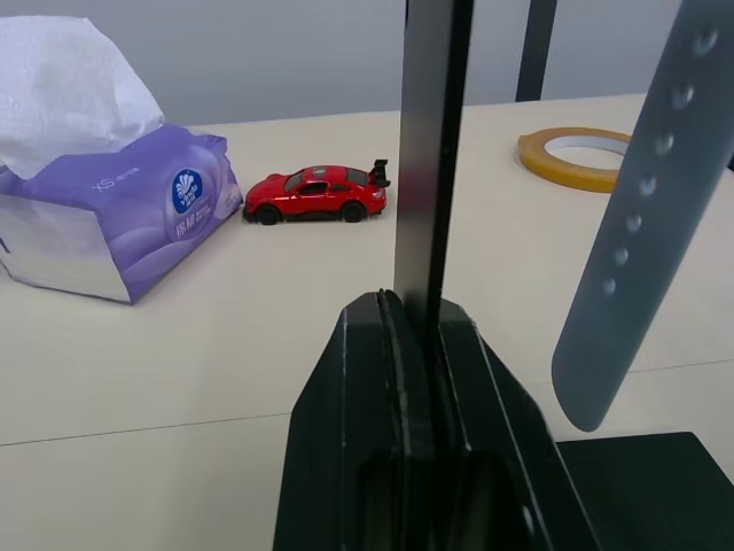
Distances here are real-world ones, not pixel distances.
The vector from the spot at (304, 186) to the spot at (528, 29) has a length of 19.0 in.
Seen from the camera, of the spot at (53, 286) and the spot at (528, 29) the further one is the spot at (528, 29).
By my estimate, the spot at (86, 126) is 9.7 in from the camera.
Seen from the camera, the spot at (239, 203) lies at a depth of 12.9 in.
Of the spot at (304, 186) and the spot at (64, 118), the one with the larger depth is the spot at (304, 186).
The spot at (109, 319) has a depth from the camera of 9.3 in.
